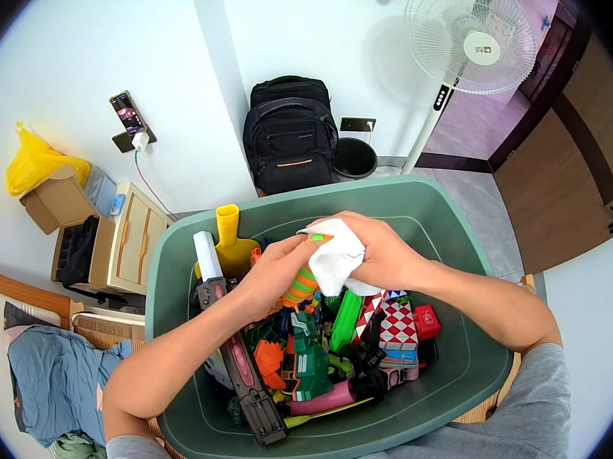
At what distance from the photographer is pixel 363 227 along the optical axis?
25.3 cm

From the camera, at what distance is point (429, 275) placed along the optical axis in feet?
0.782

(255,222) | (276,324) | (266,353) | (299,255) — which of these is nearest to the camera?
(299,255)

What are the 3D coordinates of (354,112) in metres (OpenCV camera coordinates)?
(0.205, -0.496, 0.895)

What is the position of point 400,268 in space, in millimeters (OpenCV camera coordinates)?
(102, 42, 240)

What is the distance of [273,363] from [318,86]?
84.2 cm

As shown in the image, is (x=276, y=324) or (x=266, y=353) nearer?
(x=266, y=353)

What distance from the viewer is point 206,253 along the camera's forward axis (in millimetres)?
344

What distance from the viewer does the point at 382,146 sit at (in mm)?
1045

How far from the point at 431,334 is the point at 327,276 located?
0.325 metres

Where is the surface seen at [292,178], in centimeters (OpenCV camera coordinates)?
(-5.3, -19.5, 88.1)

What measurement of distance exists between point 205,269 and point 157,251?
0.091 metres

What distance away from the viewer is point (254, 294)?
221 millimetres

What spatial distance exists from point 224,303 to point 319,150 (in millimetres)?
712

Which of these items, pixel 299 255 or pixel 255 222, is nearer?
pixel 299 255

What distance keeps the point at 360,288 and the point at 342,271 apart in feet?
0.198

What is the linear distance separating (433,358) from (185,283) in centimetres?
51.3

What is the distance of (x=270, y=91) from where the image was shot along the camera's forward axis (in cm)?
73.1

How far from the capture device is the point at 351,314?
0.431 m

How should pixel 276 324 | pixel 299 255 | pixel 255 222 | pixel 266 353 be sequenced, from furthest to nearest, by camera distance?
1. pixel 255 222
2. pixel 276 324
3. pixel 266 353
4. pixel 299 255

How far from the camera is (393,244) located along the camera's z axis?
0.247 meters

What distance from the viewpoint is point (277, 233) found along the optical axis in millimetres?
426
